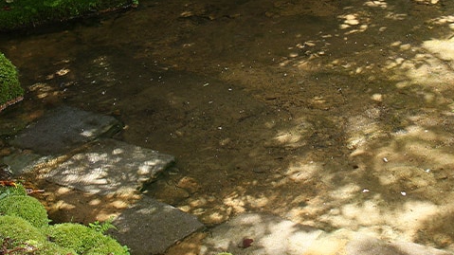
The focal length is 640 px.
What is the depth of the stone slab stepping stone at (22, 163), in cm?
482.4
